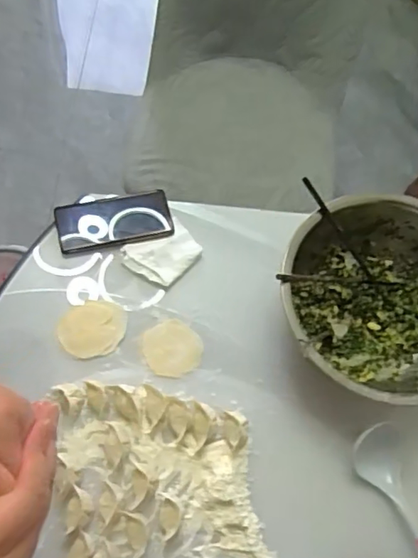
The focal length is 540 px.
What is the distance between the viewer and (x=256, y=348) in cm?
75.3

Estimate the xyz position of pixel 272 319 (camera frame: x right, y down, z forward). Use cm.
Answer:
(8.8, 5.9, 77.6)

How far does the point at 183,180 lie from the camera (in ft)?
3.886

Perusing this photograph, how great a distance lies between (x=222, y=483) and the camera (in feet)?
2.135

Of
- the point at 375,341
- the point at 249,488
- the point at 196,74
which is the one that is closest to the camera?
the point at 249,488

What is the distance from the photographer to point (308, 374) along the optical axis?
0.739 meters

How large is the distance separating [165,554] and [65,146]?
1459mm

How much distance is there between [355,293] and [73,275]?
39.1cm

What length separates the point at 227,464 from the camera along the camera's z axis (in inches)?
26.41

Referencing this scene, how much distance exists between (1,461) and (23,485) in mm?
16

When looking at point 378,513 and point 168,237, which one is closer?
point 378,513

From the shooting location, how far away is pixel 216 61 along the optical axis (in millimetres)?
1308

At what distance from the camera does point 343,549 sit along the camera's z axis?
2.158 ft

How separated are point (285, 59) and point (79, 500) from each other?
3.585 feet

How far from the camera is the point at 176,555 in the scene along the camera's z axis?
63.4cm

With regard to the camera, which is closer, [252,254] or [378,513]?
[378,513]

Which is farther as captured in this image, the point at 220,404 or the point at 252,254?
the point at 252,254

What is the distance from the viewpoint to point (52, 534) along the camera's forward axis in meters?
0.618

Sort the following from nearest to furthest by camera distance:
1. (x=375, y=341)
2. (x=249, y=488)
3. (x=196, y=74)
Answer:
(x=249, y=488) < (x=375, y=341) < (x=196, y=74)

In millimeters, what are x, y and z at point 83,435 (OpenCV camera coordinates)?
(-160, 199, 667)

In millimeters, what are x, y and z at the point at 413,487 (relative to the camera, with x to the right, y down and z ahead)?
(254, 263, 694)

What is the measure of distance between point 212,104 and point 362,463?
85.3cm

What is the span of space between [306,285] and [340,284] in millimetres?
48
